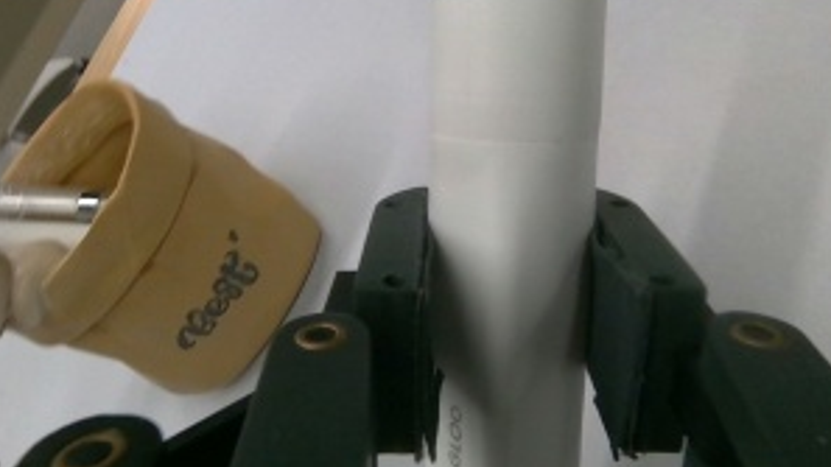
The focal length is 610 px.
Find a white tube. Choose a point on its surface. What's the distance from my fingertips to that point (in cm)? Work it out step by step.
Where the fingertips would meet: pixel (489, 244), depth: about 11.4 cm
White tube: pixel (516, 12), depth: about 7.7 cm
Forward = object depth - fingertip depth = 7.7 - 11.4 = -3.7 cm
Right of the fingertips: about 0.0 cm
Down from the fingertips: about -3.2 cm
Straight-line distance = sqrt(forward^2 + right^2 + down^2) = sqrt((-3.7)^2 + 0.0^2 + (-3.2)^2) = 4.9 cm
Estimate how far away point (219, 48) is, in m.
0.312
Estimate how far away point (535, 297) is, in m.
0.085
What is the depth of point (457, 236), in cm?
8.6
